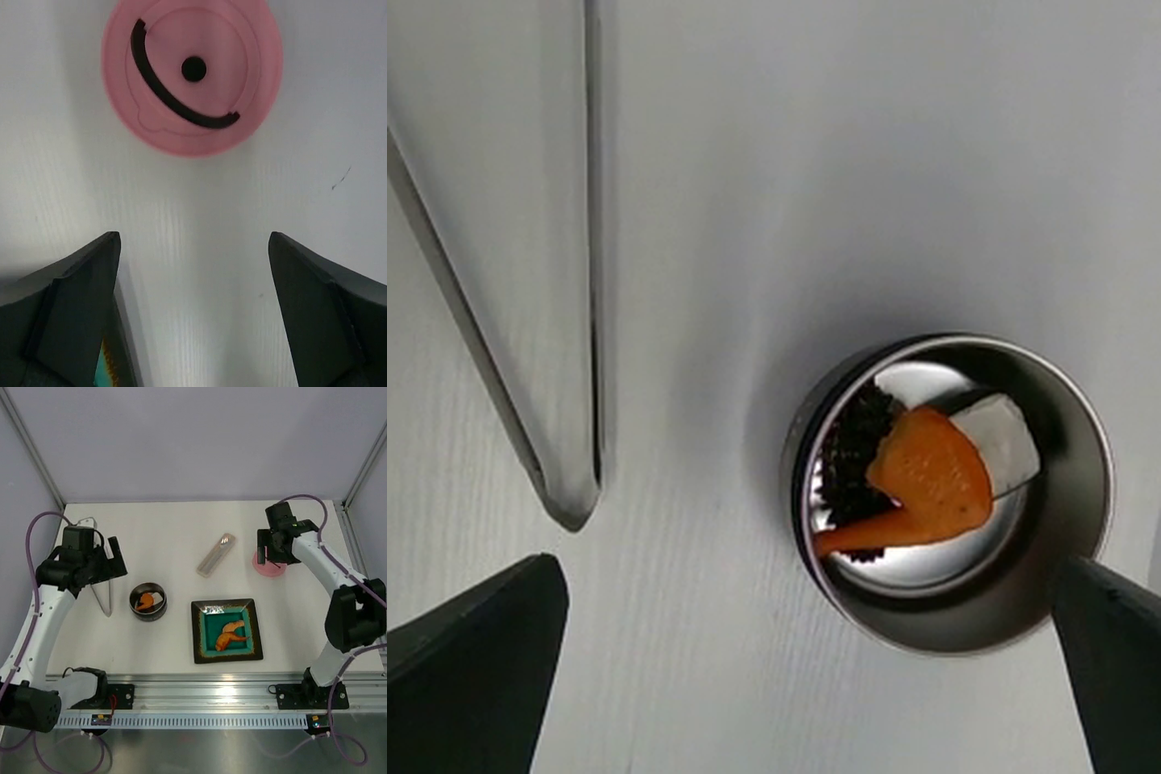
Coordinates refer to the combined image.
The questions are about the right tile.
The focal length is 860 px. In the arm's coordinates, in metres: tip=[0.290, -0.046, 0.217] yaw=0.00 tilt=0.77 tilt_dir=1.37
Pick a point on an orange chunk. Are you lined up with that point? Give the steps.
Orange chunk: pixel (922, 480)
Where the gripper would land, going straight down: (721, 453)
Gap right in the image: about 0.072 m
Gap up in the image: about -0.006 m
Image right, in the arm's axes = (cos(yaw), sin(yaw)) = (cos(0.00), sin(0.00)) = (1.000, 0.000)
Image up, in the arm's axes = (-sin(yaw), cos(yaw)) = (0.000, 1.000)
Move = gap right * image right + gap up * image up = 0.072 * (1.000, 0.000) + (-0.006) * (0.000, 1.000) = (0.072, -0.006) m
Goal = tip + move = (0.290, -0.046) + (0.072, -0.006) = (0.362, -0.052) m
Distance to move = sqrt(0.072^2 + (-0.006)^2) = 0.072 m
Lined up (within 0.02 m)? 0.072 >= 0.02, so no
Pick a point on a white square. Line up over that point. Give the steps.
White square: pixel (1004, 436)
Where the gripper would land, going straight down: (721, 453)
Gap right in the image: about 0.111 m
Gap up in the image: about 0.009 m
Image right, in the arm's axes = (cos(yaw), sin(yaw)) = (cos(0.00), sin(0.00)) = (1.000, 0.000)
Image up, in the arm's axes = (-sin(yaw), cos(yaw)) = (0.000, 1.000)
Move = gap right * image right + gap up * image up = 0.111 * (1.000, 0.000) + 0.009 * (0.000, 1.000) = (0.111, 0.009) m
Goal = tip + move = (0.290, -0.046) + (0.111, 0.009) = (0.401, -0.037) m
Distance to move = sqrt(0.111^2 + 0.009^2) = 0.111 m
Lined up before moving (within 0.02 m)? 0.111 >= 0.02, so no
